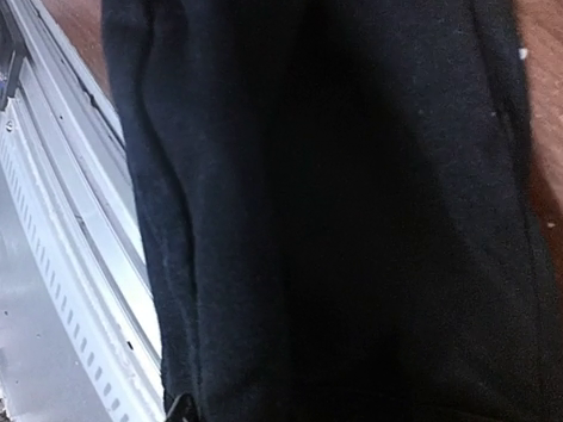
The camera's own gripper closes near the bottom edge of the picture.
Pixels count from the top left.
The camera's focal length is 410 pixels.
In the gripper's own coordinates, how far up or down is the black cloth located at <316, 69> from its approach axis in centimeters? Round it.
Answer:
up by 8
how far forward along the gripper's axis is the black cloth located at <316, 69> relative to the finger tips
Report lengths in centimeters. Round it.
Answer:
5
To grab the black cloth located at <316, 69>, do I steer left or right?
Answer:
right
